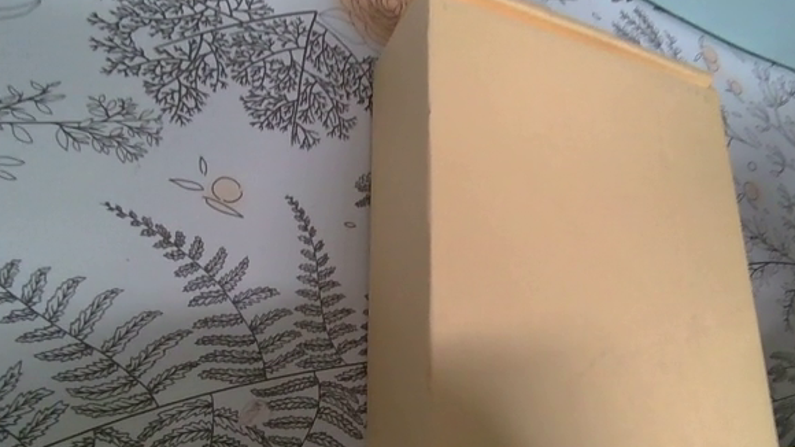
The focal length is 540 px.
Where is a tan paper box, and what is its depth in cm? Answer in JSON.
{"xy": [565, 350], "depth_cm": 12.1}
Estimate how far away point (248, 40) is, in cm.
15.2
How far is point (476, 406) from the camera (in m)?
0.109
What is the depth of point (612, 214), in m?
0.137
